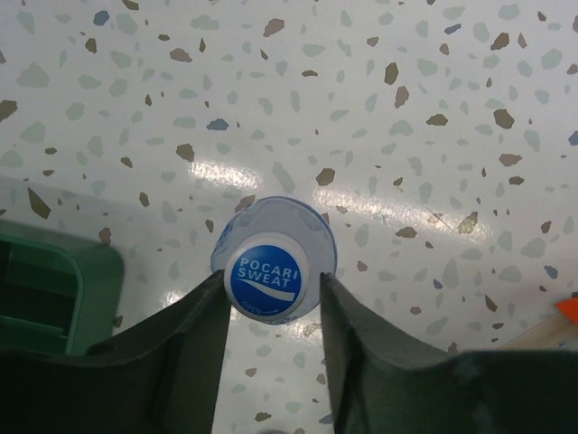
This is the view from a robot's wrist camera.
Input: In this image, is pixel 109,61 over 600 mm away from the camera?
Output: no
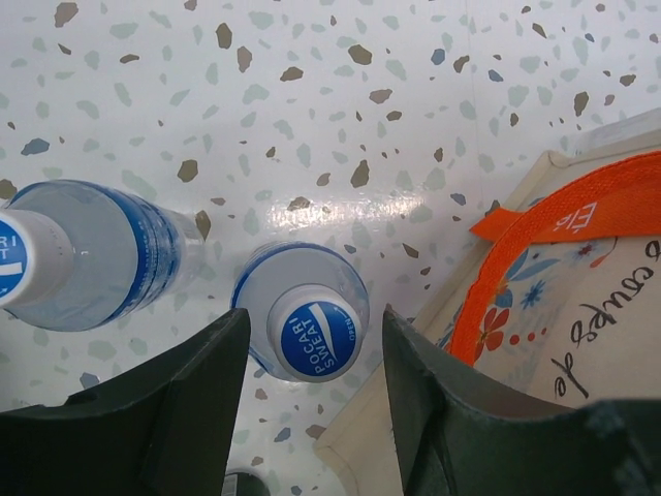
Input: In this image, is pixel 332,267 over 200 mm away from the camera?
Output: no
